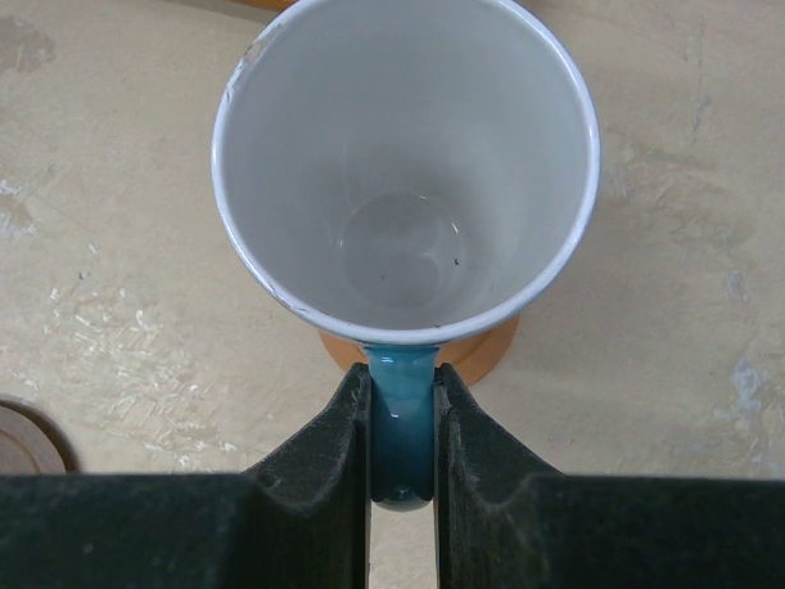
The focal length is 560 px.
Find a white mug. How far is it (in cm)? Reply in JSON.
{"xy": [405, 148], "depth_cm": 16.1}
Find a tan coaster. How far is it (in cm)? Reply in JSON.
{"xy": [473, 354], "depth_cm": 23.7}
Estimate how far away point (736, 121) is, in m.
0.26
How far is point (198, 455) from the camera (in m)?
0.24
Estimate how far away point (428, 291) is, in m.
0.17
